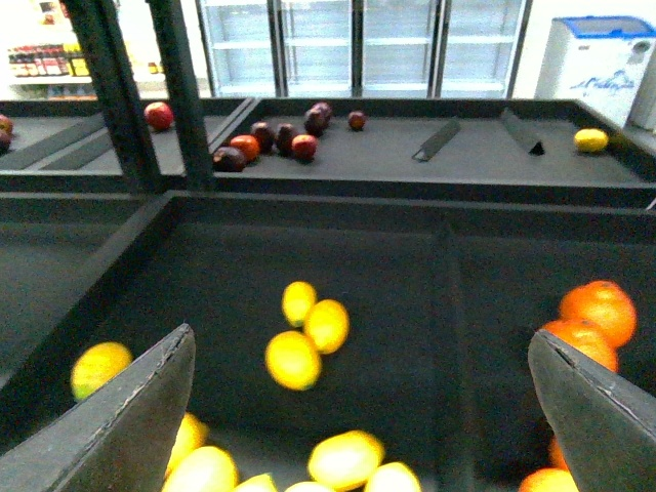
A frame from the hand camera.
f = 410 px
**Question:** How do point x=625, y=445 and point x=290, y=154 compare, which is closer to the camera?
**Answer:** point x=625, y=445

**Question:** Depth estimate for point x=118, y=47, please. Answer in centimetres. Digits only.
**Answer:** 79

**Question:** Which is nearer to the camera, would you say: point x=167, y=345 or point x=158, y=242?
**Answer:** point x=167, y=345

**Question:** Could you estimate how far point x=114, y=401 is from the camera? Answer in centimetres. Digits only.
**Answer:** 7

